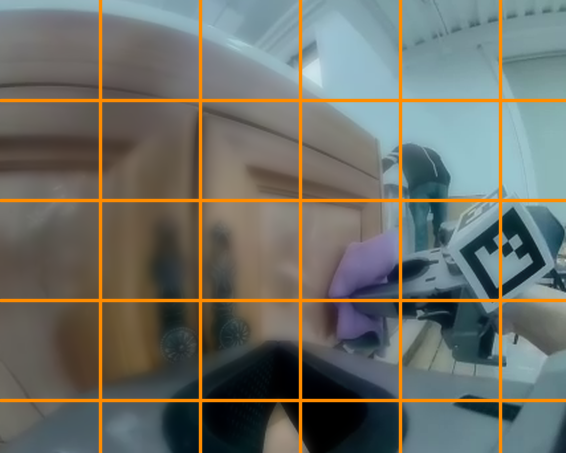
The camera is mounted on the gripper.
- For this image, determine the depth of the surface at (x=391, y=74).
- 2119 mm
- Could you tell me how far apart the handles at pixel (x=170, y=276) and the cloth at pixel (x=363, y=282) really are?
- 186 mm
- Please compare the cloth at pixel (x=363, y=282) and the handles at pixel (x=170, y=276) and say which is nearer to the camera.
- the handles
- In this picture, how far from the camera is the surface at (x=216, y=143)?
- 132 mm
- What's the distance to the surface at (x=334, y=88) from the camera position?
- 2789 mm
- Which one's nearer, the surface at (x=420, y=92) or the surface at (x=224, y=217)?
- the surface at (x=224, y=217)
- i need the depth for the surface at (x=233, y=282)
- 133 mm
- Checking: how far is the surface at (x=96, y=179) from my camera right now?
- 88 mm
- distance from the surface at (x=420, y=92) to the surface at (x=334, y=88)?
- 1333 mm
